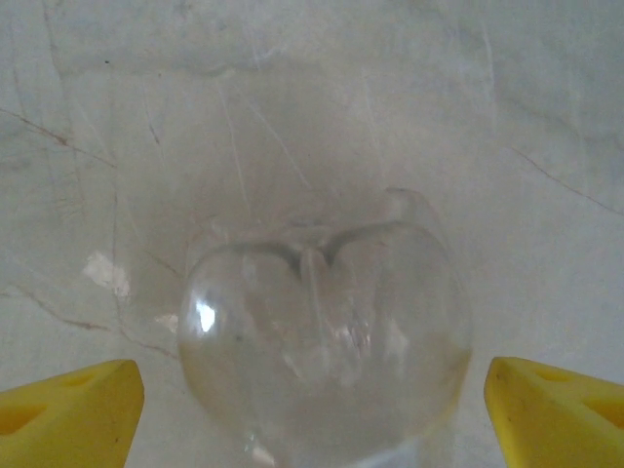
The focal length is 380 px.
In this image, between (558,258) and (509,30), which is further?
(558,258)

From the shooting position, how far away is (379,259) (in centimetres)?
10.7

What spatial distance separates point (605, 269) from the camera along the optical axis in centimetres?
12.4

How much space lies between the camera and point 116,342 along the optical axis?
11.6 centimetres

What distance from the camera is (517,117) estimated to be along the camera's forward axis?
10.7cm

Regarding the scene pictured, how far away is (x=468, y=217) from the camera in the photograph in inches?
4.50

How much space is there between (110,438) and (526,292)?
0.406 ft

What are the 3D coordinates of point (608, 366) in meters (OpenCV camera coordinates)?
(0.108, 0.047, 0.136)

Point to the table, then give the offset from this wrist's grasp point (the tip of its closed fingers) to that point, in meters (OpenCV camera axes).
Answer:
(293, 88), offset (-0.005, -0.073, 0.006)

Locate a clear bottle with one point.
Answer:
(322, 327)

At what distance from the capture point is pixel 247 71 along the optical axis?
9.7cm

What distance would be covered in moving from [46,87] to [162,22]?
0.033 meters

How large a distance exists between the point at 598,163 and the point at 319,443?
116 millimetres

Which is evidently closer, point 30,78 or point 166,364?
point 30,78

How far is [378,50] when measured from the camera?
0.098 metres

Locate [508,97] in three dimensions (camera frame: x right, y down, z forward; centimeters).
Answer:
(5.5, -3.8, 10.5)

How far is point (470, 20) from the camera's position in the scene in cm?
9.8

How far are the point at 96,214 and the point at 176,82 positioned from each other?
1.66 inches
